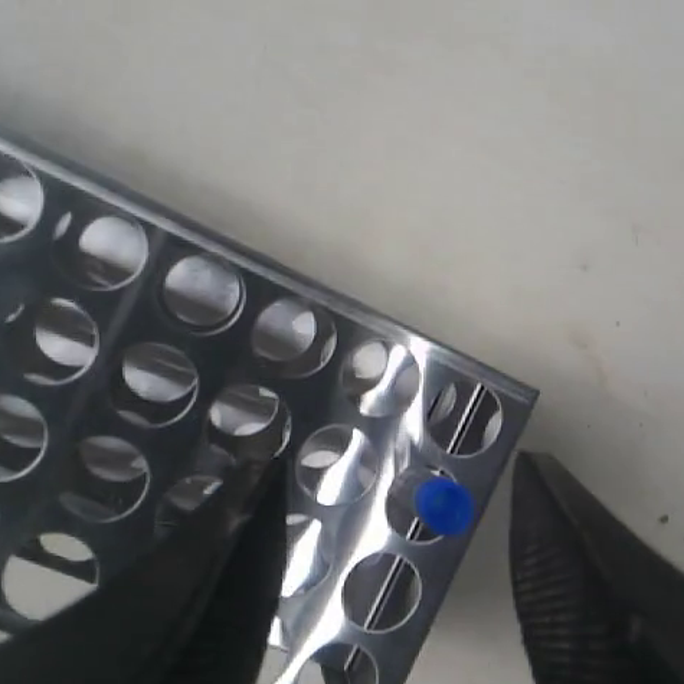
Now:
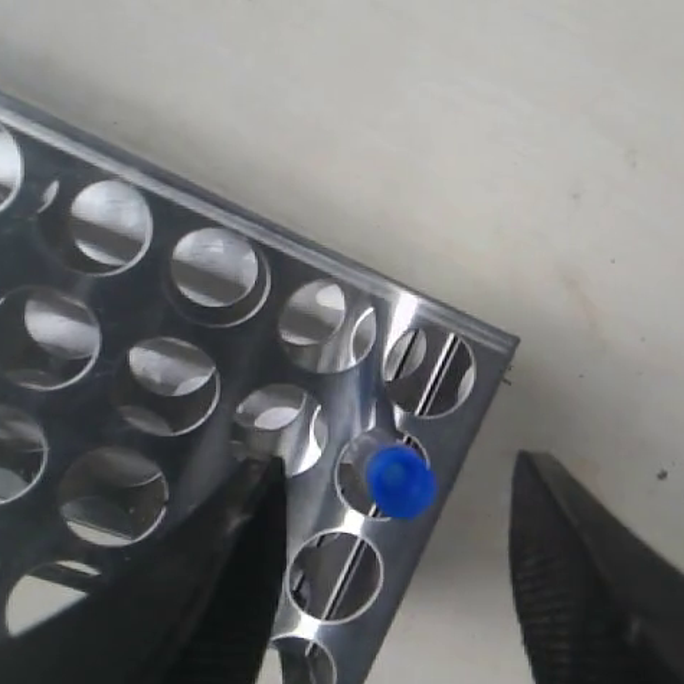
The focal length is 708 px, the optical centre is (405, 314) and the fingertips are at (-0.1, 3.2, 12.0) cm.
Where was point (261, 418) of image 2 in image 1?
[308, 458]
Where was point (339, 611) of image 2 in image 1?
[380, 621]
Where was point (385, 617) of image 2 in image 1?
[422, 627]
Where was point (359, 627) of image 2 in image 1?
[399, 637]
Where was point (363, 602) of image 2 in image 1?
[404, 615]
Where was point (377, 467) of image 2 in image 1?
[425, 494]
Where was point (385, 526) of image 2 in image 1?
[422, 548]
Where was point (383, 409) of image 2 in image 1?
[421, 449]
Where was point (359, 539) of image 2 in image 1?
[397, 558]
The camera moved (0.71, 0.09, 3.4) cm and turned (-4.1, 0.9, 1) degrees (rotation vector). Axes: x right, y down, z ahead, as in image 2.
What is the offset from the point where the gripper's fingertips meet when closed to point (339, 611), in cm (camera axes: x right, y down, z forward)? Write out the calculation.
Match in image 1: (380, 621)
Lens distortion: small
Corrected for the turn = (380, 621) rotated by (4.1, -0.9, -1) degrees = (374, 563)
Parallax in y = 563 - 611 = -48 px
Pixels from centre = 563 - 314 = 249 px
Depth = (focal length * move down - pixels from centre * move ahead) / parallax = (708 * 0.09 - 249 * 3.4) / (-48) = (63.72 - 846.6) / (-48) = -782.88 / (-48) = 16.3 cm
Right of the camera = (x - centre x) * depth / focal length = (339 - 405) * 16.3 / 708 = -1.5 cm
Down from the camera = (y - centre y) * depth / focal length = (611 - 314) * 16.3 / 708 = 6.8 cm
Offset = (right, down, depth) - fingertips = (-1.5, 6.8, 16.3) - (-0.1, 3.2, 12.0) = (-1.4, 3.6, 4.3) cm
Would closing now pinch that exact spot? no
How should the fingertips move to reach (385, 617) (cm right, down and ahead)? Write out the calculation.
Match in image 1: (422, 627)
Lens distortion: small
Corrected for the turn = (422, 627) rotated by (4.1, -0.9, -1) degrees = (415, 568)
Parallax in y = 568 - 617 = -49 px
Pixels from centre = 568 - 314 = 254 px
Depth = (focal length * move down - pixels from centre * move ahead) / parallax = (708 * 0.09 - 254 * 3.4) / (-49) = (63.72 - 863.6) / (-49) = -799.88 / (-49) = 16.3 cm
Right of the camera = (x - centre x) * depth / focal length = (385 - 405) * 16.3 / 708 = -0.5 cm
Down from the camera = (y - centre y) * depth / focal length = (617 - 314) * 16.3 / 708 = 7.0 cm
Offset = (right, down, depth) - fingertips = (-0.5, 7.0, 16.3) - (-0.1, 3.2, 12.0) = (-0.4, 3.8, 4.3) cm
Would closing now pinch that exact spot? no
